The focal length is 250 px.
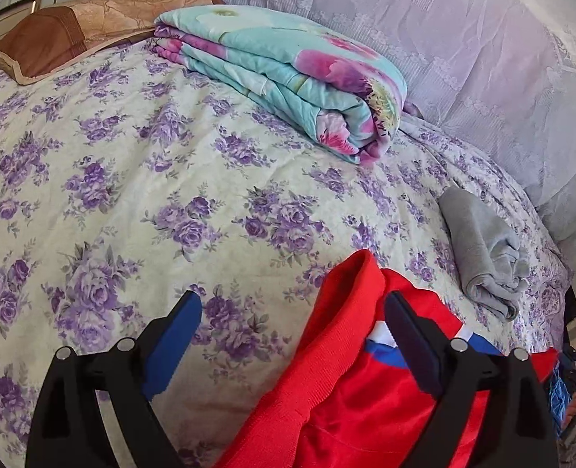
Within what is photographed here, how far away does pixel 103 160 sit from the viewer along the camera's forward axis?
155 mm

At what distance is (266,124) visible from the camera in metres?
0.281

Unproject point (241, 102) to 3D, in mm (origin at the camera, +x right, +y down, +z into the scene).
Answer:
(-61, -172, 288)

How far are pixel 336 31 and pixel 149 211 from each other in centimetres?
66.0

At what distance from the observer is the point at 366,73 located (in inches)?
11.11

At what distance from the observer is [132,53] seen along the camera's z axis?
0.815ft

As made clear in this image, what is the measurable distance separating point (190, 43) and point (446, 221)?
52.9 centimetres

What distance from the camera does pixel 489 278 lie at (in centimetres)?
26.3

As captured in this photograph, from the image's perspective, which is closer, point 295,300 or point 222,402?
point 222,402

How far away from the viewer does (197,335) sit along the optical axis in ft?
0.414

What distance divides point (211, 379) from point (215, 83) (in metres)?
0.350

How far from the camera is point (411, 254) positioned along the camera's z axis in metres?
0.279

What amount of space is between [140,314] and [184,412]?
5.9cm

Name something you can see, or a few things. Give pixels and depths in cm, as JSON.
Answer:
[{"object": "red pants", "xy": [346, 397], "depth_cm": 13.4}, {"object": "folded grey garment", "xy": [485, 252], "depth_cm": 27.9}, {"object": "bed", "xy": [141, 188], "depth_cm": 15.9}]

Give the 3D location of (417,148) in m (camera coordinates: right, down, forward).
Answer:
(0.305, -0.200, 0.504)

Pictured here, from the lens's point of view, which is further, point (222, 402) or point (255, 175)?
point (255, 175)

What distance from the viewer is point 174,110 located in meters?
0.217

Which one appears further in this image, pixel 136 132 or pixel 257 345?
pixel 136 132
